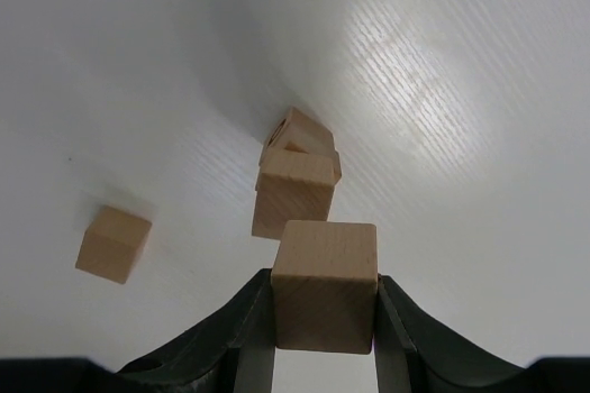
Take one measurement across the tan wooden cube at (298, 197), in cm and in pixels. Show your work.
Actual size ~ 2.9 cm
Opposite edges: (257, 191), (330, 202)
Apparent size = sqrt((330 - 257)**2 + (202 - 191)**2) = 74 px
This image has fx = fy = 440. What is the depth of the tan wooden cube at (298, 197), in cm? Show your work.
Distance = focal length * actual size / apparent size = 440 * 2.9 / 74 = 17.2 cm
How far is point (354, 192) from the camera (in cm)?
27.5
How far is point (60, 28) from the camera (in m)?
0.22
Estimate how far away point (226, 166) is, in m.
0.26
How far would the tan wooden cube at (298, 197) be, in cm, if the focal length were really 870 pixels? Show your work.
Distance = focal length * actual size / apparent size = 870 * 2.9 / 74 = 34.1 cm
